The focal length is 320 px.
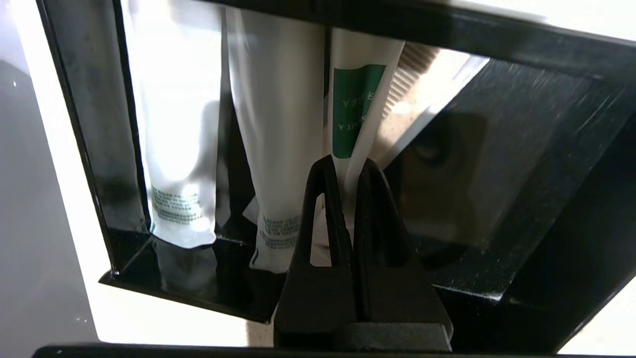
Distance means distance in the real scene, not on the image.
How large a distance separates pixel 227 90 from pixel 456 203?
12.1cm

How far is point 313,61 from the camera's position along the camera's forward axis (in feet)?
0.405

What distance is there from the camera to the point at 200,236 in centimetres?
17.3

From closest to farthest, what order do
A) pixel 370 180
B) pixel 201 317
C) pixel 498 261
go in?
pixel 370 180, pixel 498 261, pixel 201 317

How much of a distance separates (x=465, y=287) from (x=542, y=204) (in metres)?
0.063

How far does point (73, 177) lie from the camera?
0.610 feet

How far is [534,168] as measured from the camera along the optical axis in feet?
0.471

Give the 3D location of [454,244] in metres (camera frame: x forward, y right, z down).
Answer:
(0.172, 0.073, 0.033)

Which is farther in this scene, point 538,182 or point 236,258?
point 236,258

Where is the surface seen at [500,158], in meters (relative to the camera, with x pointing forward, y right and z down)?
(0.144, 0.081, -0.011)

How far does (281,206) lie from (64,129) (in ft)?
0.408

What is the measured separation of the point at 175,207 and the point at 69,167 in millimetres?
76

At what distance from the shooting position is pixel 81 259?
22.3 cm

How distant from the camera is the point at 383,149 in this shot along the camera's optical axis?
0.146 meters

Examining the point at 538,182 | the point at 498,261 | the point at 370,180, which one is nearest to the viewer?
the point at 370,180

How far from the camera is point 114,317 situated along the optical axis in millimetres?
250

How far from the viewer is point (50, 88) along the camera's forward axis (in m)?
0.162

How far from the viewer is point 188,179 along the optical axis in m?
0.156

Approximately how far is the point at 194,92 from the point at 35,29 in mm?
85

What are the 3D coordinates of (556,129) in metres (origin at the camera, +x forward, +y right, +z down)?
(0.133, 0.098, -0.022)

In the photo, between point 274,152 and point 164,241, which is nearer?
point 274,152

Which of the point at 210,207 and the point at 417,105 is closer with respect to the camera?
the point at 417,105
